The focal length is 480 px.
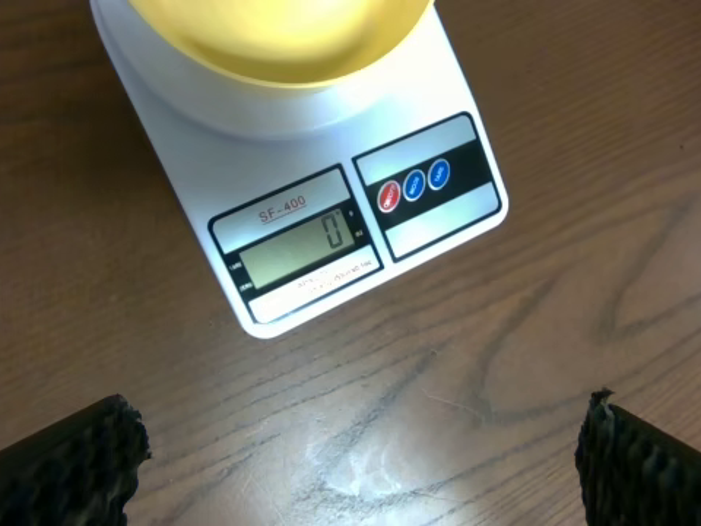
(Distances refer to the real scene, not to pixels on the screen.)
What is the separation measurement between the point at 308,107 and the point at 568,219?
0.550ft

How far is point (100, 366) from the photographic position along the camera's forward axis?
0.22 metres

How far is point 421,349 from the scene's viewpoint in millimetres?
254

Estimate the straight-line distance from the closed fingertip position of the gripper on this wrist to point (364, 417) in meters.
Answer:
0.16

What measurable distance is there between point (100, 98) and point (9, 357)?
0.12 meters

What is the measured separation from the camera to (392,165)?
23.0 cm

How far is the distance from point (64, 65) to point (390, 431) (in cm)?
23.7

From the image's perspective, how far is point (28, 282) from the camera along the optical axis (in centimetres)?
21.5

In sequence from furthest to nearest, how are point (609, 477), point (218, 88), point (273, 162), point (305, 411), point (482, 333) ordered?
1. point (482, 333)
2. point (305, 411)
3. point (273, 162)
4. point (218, 88)
5. point (609, 477)

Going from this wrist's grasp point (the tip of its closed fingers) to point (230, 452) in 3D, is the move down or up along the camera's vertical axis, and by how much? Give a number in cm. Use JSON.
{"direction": "down", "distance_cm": 5.8}

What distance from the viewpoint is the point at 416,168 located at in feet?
0.77

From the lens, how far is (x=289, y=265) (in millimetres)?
222

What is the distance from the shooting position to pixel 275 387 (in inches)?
9.34

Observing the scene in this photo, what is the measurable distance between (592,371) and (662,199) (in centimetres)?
11.7

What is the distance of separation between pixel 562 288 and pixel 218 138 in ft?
0.67

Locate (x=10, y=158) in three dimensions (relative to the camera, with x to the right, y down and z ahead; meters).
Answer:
(-0.151, -0.047, 0.214)

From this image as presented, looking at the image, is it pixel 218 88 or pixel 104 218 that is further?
pixel 104 218

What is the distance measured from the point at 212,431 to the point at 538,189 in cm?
21.8

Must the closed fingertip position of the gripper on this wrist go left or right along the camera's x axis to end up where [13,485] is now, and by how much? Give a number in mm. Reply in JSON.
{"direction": "left", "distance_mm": 48}

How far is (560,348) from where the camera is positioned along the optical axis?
27.1 cm

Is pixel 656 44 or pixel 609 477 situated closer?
pixel 609 477

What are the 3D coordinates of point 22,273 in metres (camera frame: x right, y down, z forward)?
(-0.146, 0.005, 0.215)

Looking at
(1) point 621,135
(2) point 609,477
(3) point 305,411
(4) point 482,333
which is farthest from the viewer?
(1) point 621,135

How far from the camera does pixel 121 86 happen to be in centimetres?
22.5

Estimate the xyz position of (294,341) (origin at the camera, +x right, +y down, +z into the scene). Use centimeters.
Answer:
(-2.8, 3.9, 24.0)

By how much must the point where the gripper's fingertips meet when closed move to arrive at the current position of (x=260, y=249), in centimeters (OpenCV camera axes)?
(-4.3, -4.0, 12.2)
